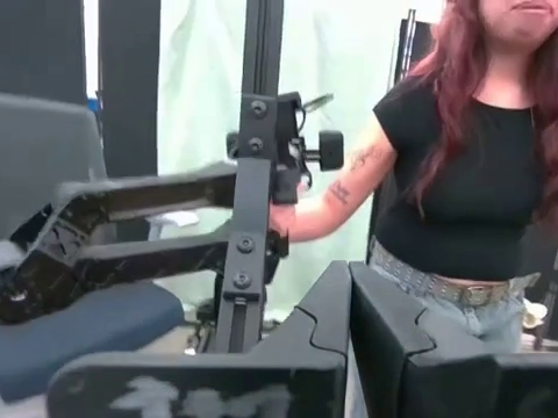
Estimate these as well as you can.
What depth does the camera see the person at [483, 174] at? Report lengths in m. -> Approximately 0.54 m.
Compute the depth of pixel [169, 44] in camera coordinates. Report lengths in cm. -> About 223 cm.
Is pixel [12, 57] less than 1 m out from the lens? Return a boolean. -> false
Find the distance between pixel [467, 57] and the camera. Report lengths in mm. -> The camera is 536 mm from pixel [467, 57].
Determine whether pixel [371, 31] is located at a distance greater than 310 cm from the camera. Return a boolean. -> false
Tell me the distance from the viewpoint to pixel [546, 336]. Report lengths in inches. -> The depth is 79 in.
